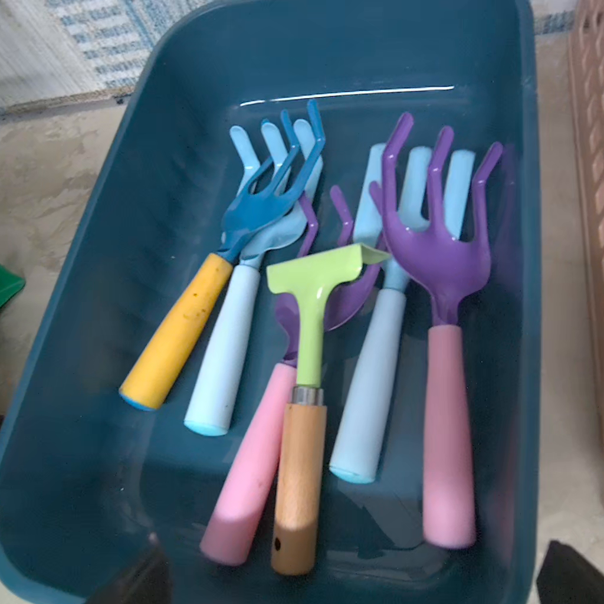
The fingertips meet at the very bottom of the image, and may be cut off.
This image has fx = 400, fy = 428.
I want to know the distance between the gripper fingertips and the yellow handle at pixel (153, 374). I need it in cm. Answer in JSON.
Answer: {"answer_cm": 20.3}
